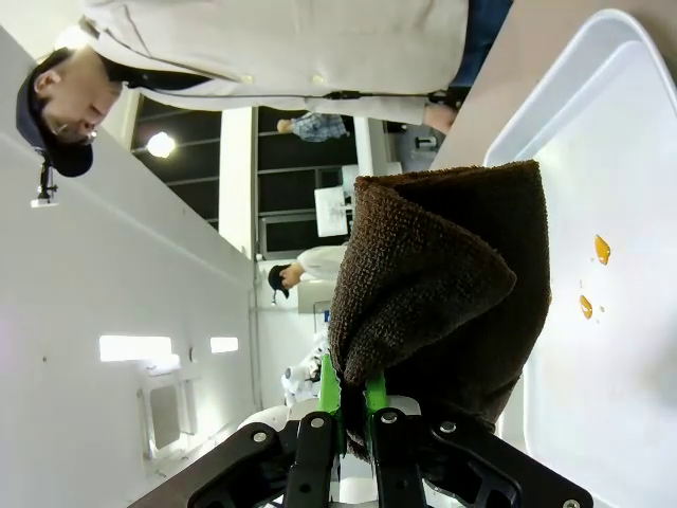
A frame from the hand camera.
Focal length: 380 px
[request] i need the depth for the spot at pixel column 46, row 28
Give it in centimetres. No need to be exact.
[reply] 174cm.
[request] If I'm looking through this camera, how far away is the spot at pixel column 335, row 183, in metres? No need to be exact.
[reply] 5.84m.
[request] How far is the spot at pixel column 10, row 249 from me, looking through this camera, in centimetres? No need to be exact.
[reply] 139cm.
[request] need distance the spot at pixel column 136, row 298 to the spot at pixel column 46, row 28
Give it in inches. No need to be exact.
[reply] 84in.
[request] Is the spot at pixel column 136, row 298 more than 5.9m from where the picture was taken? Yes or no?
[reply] No.
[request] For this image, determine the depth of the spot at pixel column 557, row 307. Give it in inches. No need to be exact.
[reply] 12in.
